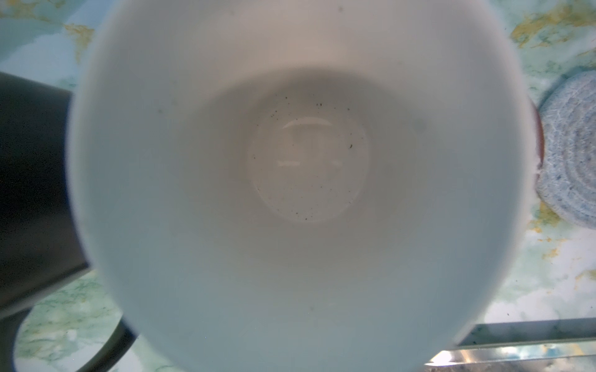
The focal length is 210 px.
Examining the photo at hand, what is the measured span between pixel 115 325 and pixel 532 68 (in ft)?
1.13

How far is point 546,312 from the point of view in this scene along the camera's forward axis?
0.531ft

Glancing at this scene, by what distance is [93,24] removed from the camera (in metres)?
0.14

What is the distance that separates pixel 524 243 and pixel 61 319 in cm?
34.4

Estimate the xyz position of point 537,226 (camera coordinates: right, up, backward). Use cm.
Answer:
(16.9, -3.8, -15.6)

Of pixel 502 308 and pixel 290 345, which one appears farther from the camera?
pixel 502 308

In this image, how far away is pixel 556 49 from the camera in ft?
0.48

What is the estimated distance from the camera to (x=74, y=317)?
0.15 metres

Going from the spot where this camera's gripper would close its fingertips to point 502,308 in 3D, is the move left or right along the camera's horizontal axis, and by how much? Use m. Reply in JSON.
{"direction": "right", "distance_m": 0.147}

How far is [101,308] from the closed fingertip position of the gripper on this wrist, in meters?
0.17

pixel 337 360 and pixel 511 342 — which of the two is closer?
pixel 337 360

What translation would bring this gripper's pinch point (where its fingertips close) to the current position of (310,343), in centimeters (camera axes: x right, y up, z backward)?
(0.1, 1.1, 4.2)

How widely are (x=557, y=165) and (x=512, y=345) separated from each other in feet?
0.41

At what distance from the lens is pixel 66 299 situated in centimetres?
15.0

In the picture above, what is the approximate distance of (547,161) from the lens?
0.14 m

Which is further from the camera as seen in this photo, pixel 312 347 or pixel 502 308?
pixel 502 308

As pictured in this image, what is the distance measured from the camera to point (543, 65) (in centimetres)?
14.6

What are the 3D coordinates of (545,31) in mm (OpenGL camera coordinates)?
(163, 92, -144)

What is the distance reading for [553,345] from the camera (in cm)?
15.3

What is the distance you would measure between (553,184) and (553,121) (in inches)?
1.63

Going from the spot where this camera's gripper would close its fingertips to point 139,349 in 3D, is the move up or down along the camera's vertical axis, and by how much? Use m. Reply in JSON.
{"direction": "down", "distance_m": 0.072}

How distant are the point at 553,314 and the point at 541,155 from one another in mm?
121

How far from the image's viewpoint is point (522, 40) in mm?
144

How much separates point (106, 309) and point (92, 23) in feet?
0.61

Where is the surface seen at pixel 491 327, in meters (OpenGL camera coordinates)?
(0.139, -0.113, -0.161)
